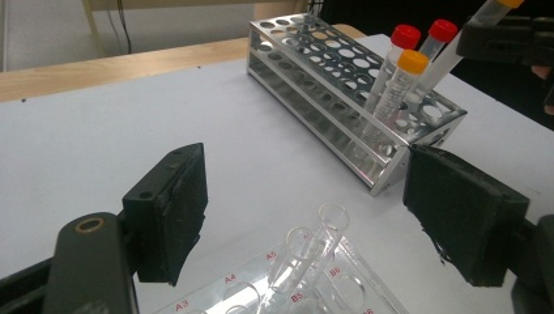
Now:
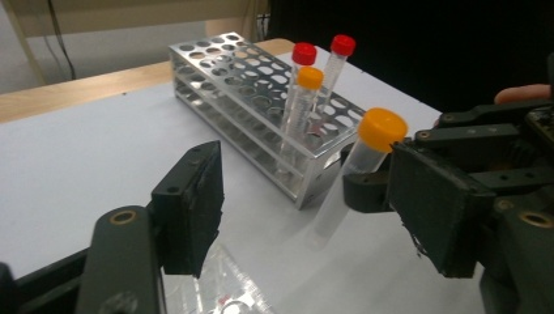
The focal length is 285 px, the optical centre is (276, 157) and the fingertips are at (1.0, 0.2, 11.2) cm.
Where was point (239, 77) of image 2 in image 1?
[322, 58]
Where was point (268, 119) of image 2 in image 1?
[356, 102]
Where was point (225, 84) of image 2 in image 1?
[308, 63]
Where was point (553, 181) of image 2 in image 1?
out of view
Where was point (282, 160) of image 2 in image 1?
[364, 144]
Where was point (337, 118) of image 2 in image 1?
[425, 108]
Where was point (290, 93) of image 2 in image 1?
[381, 77]
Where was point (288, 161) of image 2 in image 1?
[369, 146]
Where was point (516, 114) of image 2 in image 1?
out of view
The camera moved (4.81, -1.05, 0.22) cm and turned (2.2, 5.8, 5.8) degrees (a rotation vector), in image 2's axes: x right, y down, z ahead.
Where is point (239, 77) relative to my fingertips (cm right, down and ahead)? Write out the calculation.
Same point in image 1: (322, 58)
Lens distortion: small
Corrected for the turn = (322, 58) rotated by (-2.2, -5.8, -5.8) degrees = (283, 68)
Disparity in x = 283 - 239 = 44 px
Pixels from centre = 283 - 276 = 7 px
Depth = (focal length · move right - pixels from centre · move ahead) / disparity = (285 · 4.81 - 7 · 0.22) / 44 = (1370.85 - 1.54) / 44 = 1369.31 / 44 = 31.1 cm
Right of the camera = (x - centre x) · depth / focal length = (239 - 276) · 31.1 / 285 = -4.0 cm
Down from the camera = (y - centre y) · depth / focal length = (77 - 157) · 31.1 / 285 = -8.7 cm
From the fingertips = (right, down, depth) - fingertips = (-4.0, -8.7, 31.1) - (1.0, 0.2, 11.2) = (-5.0, -8.9, 19.9) cm
Is that point where the fingertips would close? no
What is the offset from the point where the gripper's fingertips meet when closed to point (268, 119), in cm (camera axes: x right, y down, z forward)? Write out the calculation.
Same point in image 1: (356, 102)
Lens distortion: small
Corrected for the turn = (356, 102) rotated by (-2.2, -5.8, -5.8) degrees = (320, 108)
Disparity in x = 320 - 268 = 52 px
Pixels from centre = 320 - 276 = 44 px
Depth = (focal length · move right - pixels from centre · move ahead) / disparity = (285 · 4.81 - 44 · 0.22) / 52 = (1370.85 - 9.68) / 52 = 1361.17 / 52 = 26.2 cm
Right of the camera = (x - centre x) · depth / focal length = (268 - 276) · 26.2 / 285 = -0.7 cm
Down from the camera = (y - centre y) · depth / focal length = (119 - 157) · 26.2 / 285 = -3.5 cm
From the fingertips = (right, down, depth) - fingertips = (-0.7, -3.5, 26.2) - (1.0, 0.2, 11.2) = (-1.7, -3.7, 15.0) cm
Is that point where the fingertips would close? no
